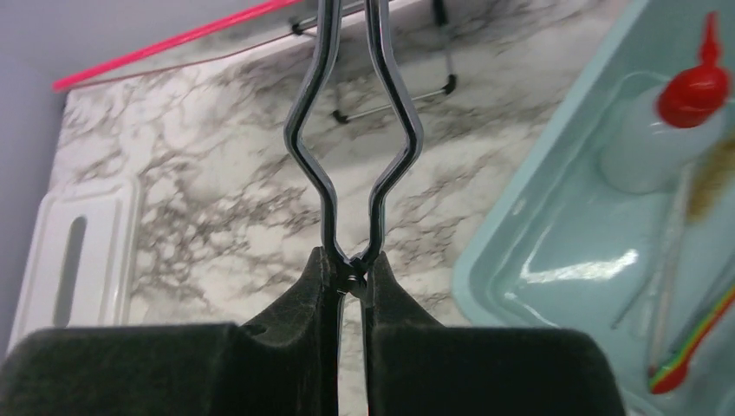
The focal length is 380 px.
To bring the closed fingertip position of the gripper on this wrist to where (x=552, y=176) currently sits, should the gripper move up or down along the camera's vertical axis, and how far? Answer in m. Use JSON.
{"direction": "up", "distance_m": 0.050}

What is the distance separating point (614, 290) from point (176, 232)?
1.755 ft

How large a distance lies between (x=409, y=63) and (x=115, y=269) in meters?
0.496

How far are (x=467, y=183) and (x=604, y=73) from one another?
0.572 feet

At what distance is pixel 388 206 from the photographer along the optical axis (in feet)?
1.427

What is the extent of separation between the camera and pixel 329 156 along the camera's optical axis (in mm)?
479

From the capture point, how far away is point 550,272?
0.362 metres

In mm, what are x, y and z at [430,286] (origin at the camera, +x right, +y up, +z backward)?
(64, -80, -397)

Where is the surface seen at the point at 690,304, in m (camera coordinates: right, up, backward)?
(0.276, -0.081, -0.320)

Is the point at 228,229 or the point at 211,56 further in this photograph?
the point at 211,56

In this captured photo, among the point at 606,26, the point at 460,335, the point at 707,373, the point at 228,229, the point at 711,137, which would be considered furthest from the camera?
the point at 228,229

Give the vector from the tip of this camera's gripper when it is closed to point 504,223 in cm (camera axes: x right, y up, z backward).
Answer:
(9.7, 1.0, -10.7)

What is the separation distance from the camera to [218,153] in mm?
543

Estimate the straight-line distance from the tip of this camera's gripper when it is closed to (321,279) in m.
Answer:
0.042

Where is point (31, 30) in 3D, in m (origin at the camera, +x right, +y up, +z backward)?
(-0.566, 0.301, -0.625)

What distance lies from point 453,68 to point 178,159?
418 mm

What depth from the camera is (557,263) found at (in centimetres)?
36.2

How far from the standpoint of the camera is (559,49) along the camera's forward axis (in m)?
0.417

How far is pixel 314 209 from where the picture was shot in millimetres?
466

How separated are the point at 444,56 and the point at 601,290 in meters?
0.314

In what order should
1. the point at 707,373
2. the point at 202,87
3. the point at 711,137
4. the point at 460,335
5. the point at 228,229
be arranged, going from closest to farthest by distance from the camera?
1. the point at 460,335
2. the point at 711,137
3. the point at 707,373
4. the point at 228,229
5. the point at 202,87

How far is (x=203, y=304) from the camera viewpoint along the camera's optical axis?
0.484 m

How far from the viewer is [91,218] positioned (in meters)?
0.574

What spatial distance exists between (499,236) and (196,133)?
0.485 meters

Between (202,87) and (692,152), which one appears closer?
(692,152)

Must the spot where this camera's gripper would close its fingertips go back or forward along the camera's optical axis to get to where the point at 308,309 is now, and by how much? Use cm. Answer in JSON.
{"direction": "back", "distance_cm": 6.4}
